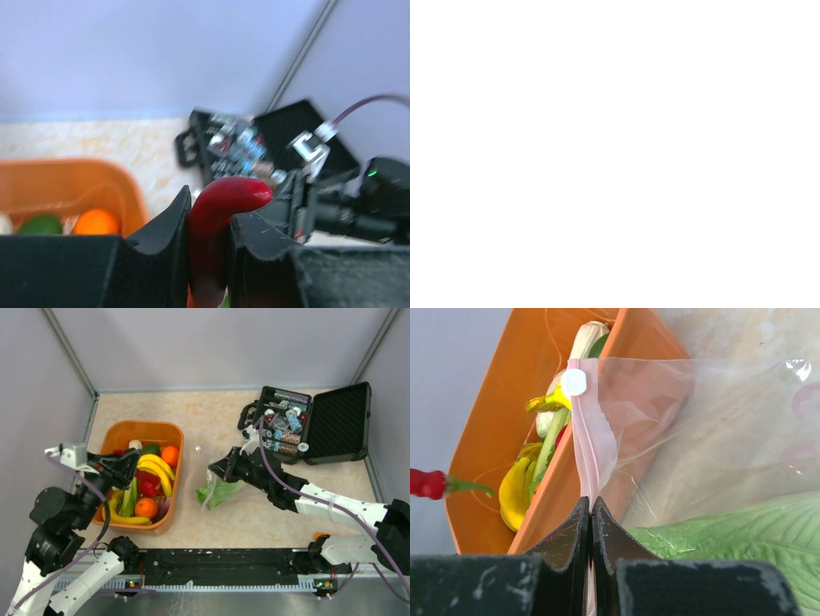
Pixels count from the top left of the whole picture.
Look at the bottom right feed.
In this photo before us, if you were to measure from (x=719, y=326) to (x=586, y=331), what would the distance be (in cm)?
18.9

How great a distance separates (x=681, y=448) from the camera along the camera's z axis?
1.157 ft

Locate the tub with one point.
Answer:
(487, 468)

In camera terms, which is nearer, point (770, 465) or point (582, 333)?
point (770, 465)

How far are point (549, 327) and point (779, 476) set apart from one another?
0.398 m

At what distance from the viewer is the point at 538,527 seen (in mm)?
267

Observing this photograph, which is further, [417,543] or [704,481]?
[417,543]

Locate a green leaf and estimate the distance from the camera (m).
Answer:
[776, 532], 0.256 m

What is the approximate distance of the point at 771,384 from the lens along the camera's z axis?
30.3cm

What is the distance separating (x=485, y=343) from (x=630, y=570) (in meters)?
0.688

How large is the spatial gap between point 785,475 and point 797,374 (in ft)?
0.344

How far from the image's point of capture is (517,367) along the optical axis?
0.453 m

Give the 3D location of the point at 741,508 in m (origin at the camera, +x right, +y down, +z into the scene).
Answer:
(0.129, 0.047, 0.290)

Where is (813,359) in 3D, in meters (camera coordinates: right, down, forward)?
(0.196, -0.100, 0.283)

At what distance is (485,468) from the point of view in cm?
48.0

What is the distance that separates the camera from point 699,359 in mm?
345

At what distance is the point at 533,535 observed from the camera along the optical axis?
26.7cm

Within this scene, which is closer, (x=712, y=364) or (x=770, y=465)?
(x=770, y=465)

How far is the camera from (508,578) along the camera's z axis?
0.031 metres
